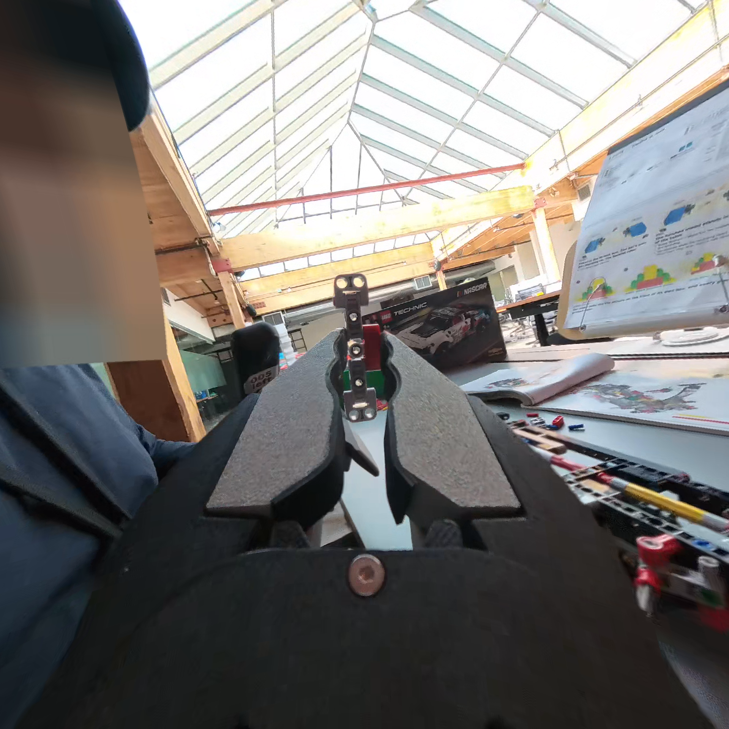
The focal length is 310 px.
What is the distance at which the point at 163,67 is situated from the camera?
3349mm

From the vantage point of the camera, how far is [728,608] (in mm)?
111

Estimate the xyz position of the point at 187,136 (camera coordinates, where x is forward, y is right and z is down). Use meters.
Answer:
(4.201, -2.428, -3.132)

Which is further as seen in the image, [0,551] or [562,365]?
[562,365]

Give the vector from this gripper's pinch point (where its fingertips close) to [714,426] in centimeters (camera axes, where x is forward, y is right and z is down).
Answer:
(12.7, 32.0, 7.0)

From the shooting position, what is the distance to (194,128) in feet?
13.82

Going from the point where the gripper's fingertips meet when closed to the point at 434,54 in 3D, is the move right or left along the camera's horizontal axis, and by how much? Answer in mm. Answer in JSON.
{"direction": "right", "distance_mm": 1147}

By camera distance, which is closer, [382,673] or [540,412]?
[382,673]

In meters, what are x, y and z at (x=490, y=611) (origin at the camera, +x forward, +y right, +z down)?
(0.046, 0.019, 0.037)

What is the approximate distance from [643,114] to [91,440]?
7.62m

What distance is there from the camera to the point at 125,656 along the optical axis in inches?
1.62

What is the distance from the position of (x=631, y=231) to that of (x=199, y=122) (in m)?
5.54

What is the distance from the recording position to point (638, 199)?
22.93 inches

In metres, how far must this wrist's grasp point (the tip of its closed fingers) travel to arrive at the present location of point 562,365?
0.54

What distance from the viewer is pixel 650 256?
0.53 metres

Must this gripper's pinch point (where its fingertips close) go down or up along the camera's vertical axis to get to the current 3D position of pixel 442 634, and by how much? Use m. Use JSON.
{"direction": "down", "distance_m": 0.052}

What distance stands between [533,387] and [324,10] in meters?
6.12

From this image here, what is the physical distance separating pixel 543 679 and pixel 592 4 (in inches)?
296.42

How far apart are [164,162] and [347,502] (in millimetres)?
4069

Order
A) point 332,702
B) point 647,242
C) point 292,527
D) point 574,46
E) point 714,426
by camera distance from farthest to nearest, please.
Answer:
point 574,46 → point 647,242 → point 714,426 → point 292,527 → point 332,702

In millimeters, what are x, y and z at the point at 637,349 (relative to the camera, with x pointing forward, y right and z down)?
(610, 544, -30)

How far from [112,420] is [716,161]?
0.89 m

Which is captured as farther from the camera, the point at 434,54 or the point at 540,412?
the point at 434,54

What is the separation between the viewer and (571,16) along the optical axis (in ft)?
14.90

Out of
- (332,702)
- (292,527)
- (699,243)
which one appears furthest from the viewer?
(699,243)

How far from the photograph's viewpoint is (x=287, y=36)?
418.6 cm

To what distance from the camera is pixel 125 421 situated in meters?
0.33
